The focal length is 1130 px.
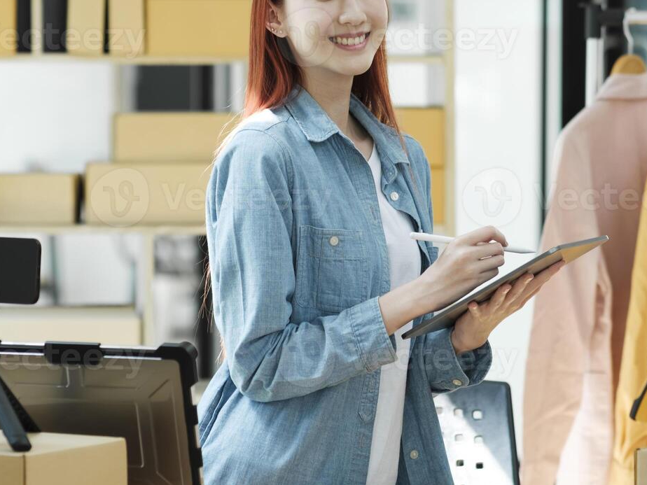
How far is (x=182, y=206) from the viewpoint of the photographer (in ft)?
10.4

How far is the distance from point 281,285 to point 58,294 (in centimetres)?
205

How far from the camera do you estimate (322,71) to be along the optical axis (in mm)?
1821

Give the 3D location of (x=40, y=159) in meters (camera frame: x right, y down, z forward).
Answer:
(-0.87, -0.25, 3.51)

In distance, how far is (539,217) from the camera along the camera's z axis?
152 inches

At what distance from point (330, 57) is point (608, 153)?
115 centimetres

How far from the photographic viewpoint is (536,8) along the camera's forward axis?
3.81 meters

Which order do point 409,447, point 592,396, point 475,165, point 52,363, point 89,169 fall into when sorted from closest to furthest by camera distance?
point 52,363
point 409,447
point 592,396
point 89,169
point 475,165

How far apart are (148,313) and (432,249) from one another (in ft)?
4.87

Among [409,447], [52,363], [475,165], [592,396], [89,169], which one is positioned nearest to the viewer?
[52,363]

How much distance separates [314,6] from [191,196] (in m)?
1.47

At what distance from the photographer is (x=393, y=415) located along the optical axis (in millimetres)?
1759

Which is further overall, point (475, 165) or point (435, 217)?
point (475, 165)

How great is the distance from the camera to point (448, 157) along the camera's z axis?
10.5ft

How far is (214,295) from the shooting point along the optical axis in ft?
5.54

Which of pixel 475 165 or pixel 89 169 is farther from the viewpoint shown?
pixel 475 165

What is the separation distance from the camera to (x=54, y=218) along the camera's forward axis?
3.18 m

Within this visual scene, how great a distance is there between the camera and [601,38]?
8.96ft

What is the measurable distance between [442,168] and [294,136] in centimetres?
151

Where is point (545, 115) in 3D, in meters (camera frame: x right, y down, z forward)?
(0.75, -0.43, 3.82)

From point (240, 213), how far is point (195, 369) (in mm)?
295

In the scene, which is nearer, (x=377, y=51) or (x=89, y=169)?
(x=377, y=51)

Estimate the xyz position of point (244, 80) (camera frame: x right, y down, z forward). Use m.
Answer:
(-0.23, -0.48, 3.38)
